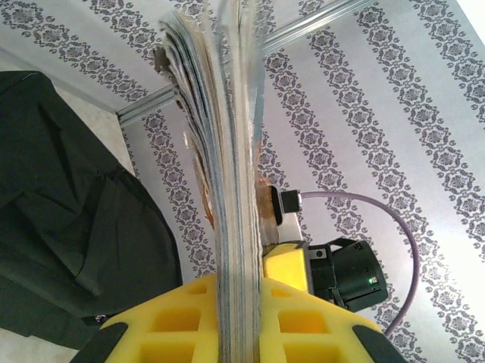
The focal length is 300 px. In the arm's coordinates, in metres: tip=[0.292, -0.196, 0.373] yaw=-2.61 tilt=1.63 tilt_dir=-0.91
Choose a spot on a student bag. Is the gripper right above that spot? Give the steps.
Student bag: pixel (68, 212)
Going straight down, the gripper lands: left of the picture
Error right in the picture ≈ -0.015 m (measured in the arm's xy plane; from this camera angle, the point appears right of the landing spot)
Error up in the picture ≈ 0.262 m
Picture right, in the arm's axes = (cos(yaw), sin(yaw)) = (cos(-2.61), sin(-2.61)) = (-0.862, -0.507)
Picture up, in the arm's axes = (-sin(yaw), cos(yaw)) = (0.507, -0.862)
Move = error right × picture right + error up × picture up = -0.015 × (-0.862, -0.507) + 0.262 × (0.507, -0.862) = (0.146, -0.218) m
Goal = tip + move = (0.292, -0.196) + (0.146, -0.218) = (0.438, -0.414) m
Length of the move = √(0.146² + (-0.218)²) = 0.262 m
Lined up (within 0.02 m)? 0.262 ≥ 0.02, so no
